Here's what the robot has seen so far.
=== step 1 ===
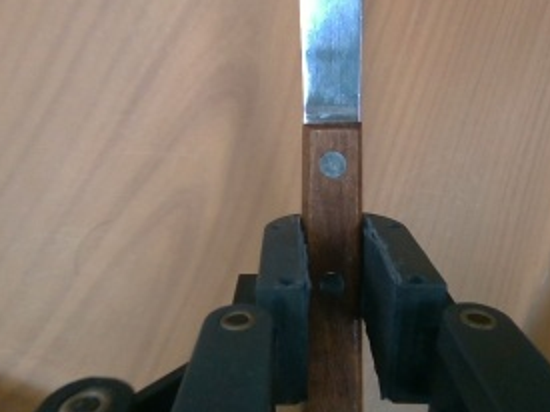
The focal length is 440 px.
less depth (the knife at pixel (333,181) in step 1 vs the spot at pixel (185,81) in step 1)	knife at pixel (333,181) in step 1
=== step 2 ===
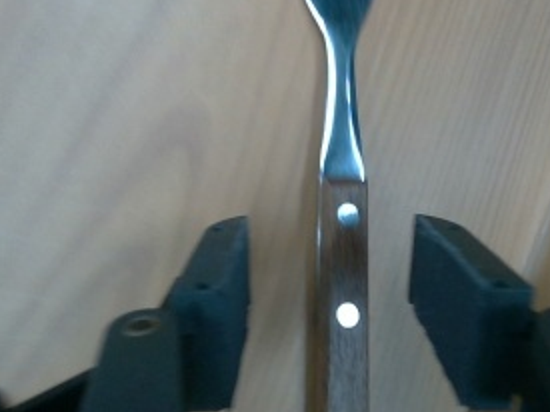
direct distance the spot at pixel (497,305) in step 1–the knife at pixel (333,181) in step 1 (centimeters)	9
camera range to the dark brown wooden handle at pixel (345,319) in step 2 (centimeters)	9
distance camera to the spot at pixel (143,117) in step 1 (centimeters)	13
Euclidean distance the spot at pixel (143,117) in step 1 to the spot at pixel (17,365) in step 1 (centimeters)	8
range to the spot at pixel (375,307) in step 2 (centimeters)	13
